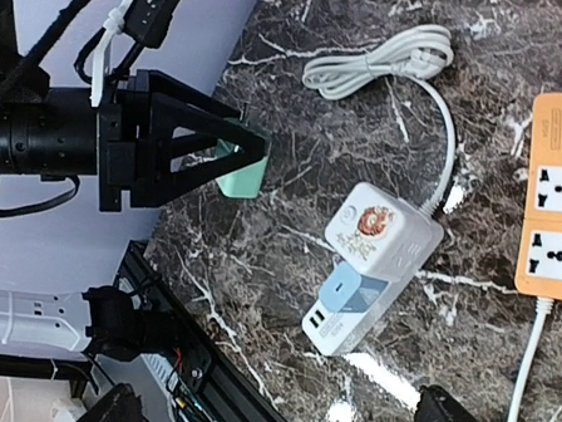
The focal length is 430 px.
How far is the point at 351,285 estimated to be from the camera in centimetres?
33.4

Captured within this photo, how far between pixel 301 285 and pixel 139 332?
8.87 inches

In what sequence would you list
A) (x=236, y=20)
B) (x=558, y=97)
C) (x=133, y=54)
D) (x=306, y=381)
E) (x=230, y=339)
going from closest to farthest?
(x=133, y=54)
(x=558, y=97)
(x=306, y=381)
(x=230, y=339)
(x=236, y=20)

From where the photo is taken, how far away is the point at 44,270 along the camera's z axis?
646 mm

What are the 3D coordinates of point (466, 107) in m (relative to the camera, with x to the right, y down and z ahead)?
(0.175, -0.096, 0.373)

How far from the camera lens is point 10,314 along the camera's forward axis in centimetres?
40.6

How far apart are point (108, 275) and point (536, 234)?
688 mm

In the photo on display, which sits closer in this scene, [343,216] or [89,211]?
[343,216]

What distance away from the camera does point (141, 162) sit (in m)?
0.23

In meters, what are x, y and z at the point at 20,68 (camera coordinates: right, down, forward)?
(-0.139, -0.075, 0.192)

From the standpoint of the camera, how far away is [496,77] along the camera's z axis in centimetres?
35.5

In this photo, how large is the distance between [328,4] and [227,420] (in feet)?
1.81

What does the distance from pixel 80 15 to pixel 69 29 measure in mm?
26

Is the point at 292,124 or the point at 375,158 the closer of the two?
the point at 375,158

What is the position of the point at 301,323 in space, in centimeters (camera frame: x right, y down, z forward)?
(2.2, 12.0, 45.1)

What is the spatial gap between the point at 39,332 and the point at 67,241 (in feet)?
0.85

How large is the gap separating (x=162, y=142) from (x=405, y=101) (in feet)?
0.92

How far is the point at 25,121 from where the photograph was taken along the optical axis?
0.22m

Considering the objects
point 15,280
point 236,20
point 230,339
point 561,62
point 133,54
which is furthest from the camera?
point 236,20

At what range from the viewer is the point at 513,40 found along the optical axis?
0.35 m

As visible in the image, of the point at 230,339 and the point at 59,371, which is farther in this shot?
the point at 59,371

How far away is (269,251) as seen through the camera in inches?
20.03

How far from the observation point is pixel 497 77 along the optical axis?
35.4 cm
